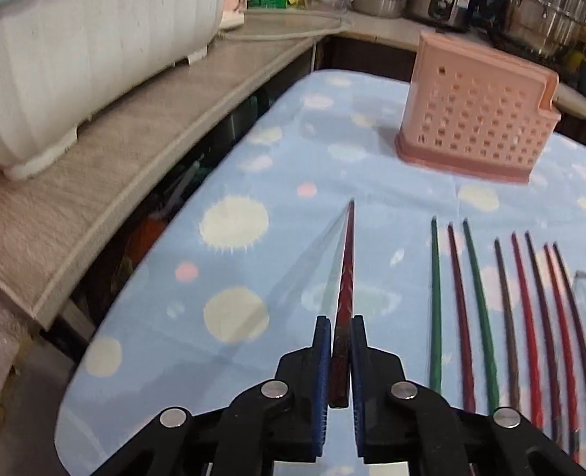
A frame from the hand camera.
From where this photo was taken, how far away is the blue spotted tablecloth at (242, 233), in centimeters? 28.6 centimeters
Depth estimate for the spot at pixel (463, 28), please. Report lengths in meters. 0.815 meters
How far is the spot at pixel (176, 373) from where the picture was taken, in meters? 0.203 meters
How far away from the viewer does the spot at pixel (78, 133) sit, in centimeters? 28.5 centimeters
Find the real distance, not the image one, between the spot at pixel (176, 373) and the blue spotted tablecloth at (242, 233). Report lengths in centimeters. 13.1 centimeters
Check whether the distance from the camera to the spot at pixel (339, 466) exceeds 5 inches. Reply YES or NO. YES
